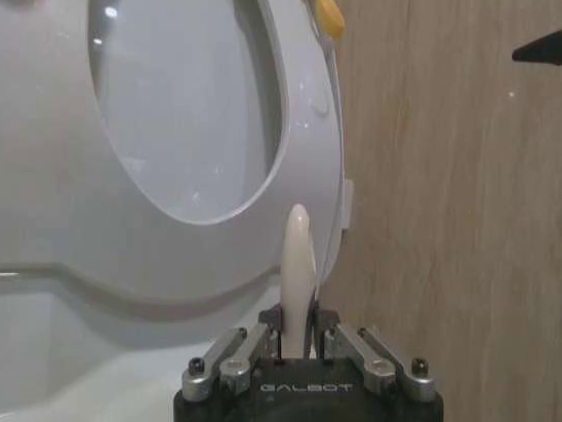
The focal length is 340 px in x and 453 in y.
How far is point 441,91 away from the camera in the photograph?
66.7cm

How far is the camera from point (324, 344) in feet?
0.541

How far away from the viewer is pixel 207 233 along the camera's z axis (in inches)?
12.96

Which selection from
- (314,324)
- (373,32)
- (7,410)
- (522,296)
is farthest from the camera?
(373,32)

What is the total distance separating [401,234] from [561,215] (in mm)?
276

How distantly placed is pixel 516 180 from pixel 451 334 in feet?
0.768

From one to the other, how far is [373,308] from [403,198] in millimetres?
197

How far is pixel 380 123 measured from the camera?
2.545 feet

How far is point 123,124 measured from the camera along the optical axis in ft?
1.141

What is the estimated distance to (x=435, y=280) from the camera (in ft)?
2.116

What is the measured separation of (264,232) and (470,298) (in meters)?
0.437

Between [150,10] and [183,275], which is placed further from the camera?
[150,10]

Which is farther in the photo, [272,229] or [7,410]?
[272,229]

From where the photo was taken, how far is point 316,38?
0.449 m

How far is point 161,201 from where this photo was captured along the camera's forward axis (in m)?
0.358

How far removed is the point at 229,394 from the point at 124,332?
9.64 inches

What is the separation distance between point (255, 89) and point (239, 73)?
2.6 centimetres

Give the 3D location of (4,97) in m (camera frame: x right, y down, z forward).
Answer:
(-0.209, -0.065, 0.253)

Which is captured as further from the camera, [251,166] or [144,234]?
[251,166]

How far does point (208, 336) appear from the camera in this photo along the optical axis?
0.371 m

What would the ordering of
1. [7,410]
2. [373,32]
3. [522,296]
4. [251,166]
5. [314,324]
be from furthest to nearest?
[373,32]
[522,296]
[251,166]
[7,410]
[314,324]

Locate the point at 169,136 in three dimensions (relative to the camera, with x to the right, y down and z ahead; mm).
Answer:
(-126, -63, 379)

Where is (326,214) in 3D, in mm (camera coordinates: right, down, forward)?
(57, 3, 413)
